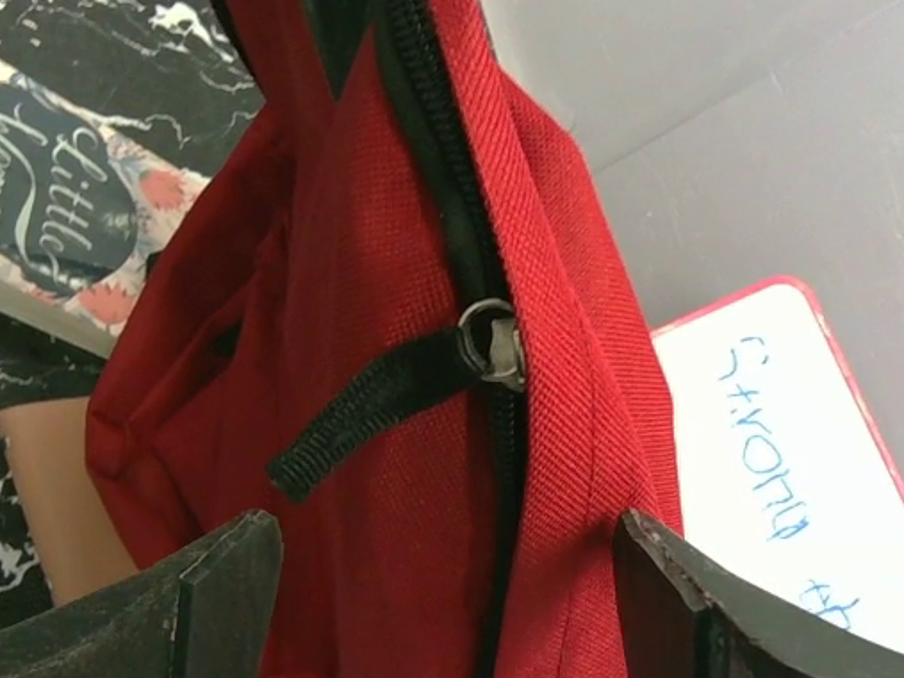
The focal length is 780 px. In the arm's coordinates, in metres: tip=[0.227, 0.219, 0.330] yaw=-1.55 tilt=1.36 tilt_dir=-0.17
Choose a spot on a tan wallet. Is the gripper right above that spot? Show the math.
Tan wallet: at (56, 491)
Spot straight below the gripper: (427, 533)
Error right in the image ≈ -0.007 m
Error up in the image ≈ 0.086 m
Image right, in the arm's axes = (cos(yaw), sin(yaw)) = (cos(-1.55), sin(-1.55)) = (0.021, -1.000)
Image up, in the arm's axes = (-sin(yaw), cos(yaw)) = (1.000, 0.021)
Move = error right * image right + error up * image up = -0.007 * (0.021, -1.000) + 0.086 * (1.000, 0.021) = (0.086, 0.009) m
Goal = tip + move = (0.227, 0.219) + (0.086, 0.009) = (0.313, 0.228) m
Distance to move = sqrt(0.086^2 + 0.009^2) = 0.086 m
Lined up (within 0.02 m)? 0.086 >= 0.02, so no
